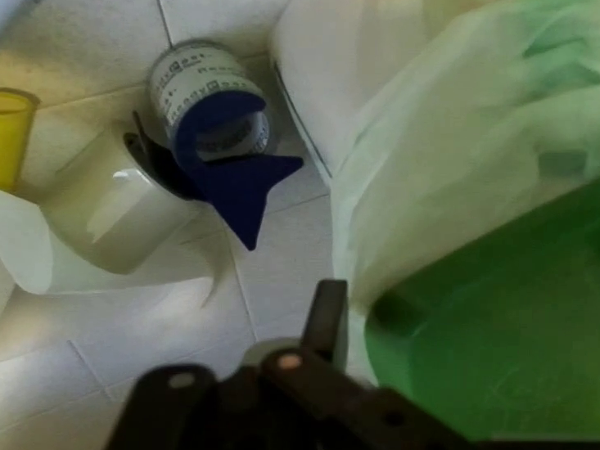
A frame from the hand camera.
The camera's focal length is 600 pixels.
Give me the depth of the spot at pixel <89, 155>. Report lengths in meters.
~0.291 m

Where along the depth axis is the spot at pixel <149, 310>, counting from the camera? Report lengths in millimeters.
~398 mm

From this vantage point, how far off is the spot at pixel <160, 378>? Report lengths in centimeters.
~11.1 cm

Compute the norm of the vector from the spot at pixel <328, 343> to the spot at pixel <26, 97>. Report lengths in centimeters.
~21.9 cm

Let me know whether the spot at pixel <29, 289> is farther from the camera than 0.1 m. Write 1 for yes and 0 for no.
1

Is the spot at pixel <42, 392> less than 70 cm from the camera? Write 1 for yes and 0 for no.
1

